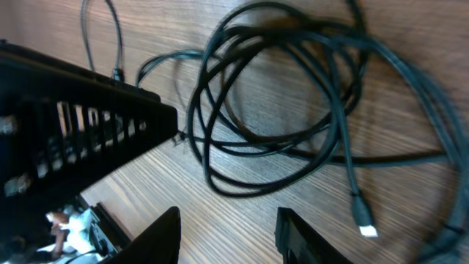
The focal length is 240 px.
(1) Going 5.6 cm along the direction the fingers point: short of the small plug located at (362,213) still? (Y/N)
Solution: N
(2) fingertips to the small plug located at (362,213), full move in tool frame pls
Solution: 7.3 cm right, 2.6 cm down, 3.0 cm forward
